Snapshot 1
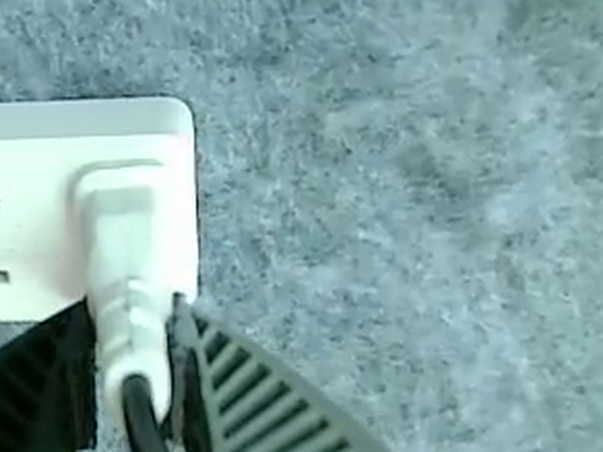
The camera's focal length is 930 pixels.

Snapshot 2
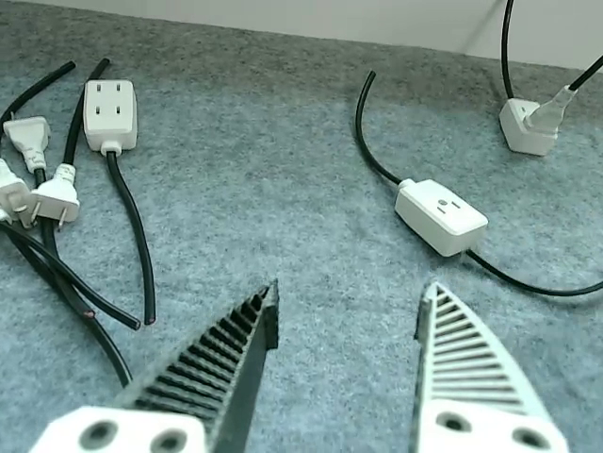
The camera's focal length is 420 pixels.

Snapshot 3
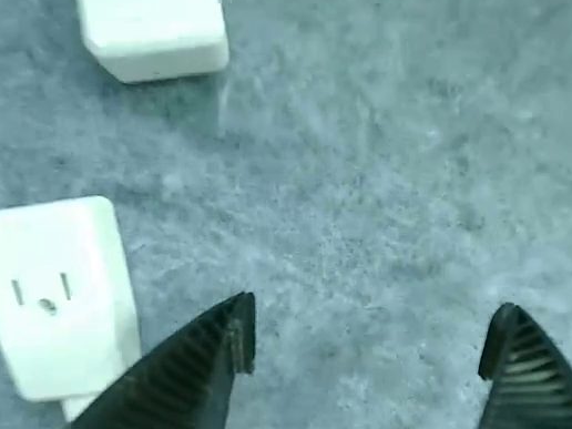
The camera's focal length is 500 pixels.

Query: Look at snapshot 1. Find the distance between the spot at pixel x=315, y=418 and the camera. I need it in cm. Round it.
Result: 11 cm
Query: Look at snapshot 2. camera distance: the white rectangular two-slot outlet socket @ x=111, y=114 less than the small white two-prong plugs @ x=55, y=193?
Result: no
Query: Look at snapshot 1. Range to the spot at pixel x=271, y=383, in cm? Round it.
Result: 11 cm
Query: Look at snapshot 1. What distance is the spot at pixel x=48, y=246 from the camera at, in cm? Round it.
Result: 13 cm
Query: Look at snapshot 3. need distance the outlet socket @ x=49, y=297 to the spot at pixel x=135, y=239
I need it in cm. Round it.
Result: 3 cm
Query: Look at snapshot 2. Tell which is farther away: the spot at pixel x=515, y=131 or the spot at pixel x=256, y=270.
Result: the spot at pixel x=515, y=131
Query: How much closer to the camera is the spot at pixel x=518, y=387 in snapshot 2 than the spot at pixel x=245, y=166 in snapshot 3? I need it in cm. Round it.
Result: 5 cm
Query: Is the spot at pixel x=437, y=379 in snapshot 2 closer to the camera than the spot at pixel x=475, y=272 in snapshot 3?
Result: yes
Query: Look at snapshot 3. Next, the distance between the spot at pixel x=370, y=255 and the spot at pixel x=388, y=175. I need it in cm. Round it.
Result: 2 cm
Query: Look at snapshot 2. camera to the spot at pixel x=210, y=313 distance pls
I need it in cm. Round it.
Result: 21 cm
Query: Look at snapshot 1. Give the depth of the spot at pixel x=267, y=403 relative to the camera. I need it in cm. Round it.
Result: 11 cm
